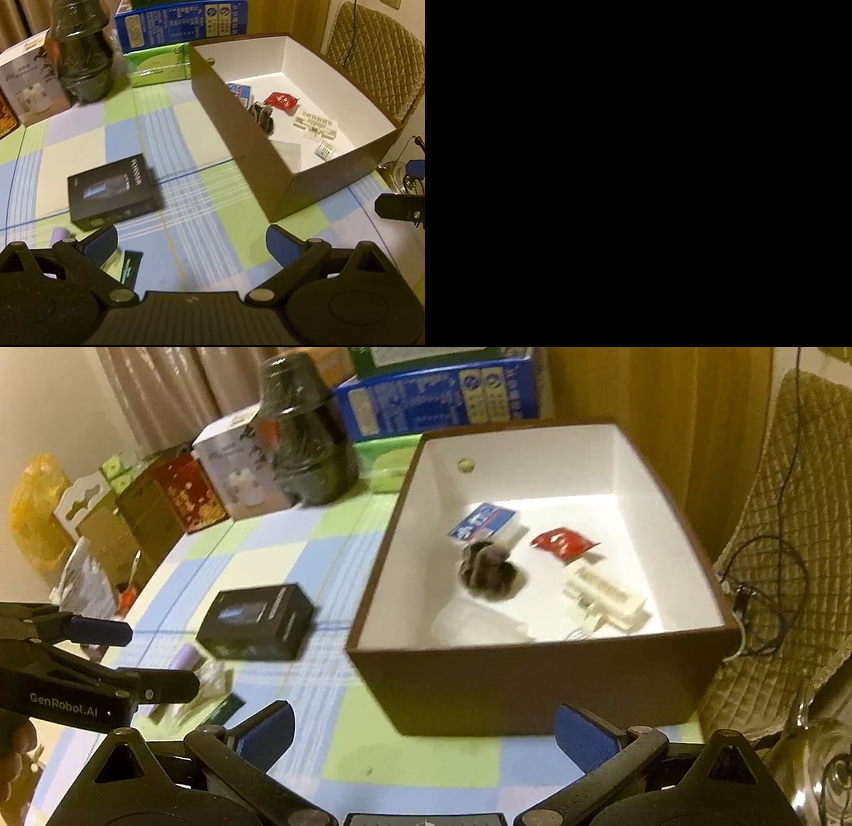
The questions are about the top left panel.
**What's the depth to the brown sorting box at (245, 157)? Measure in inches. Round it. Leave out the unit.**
14

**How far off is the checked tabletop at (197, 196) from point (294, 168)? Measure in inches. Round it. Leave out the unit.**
6

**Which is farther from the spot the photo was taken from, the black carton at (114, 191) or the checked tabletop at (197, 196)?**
checked tabletop

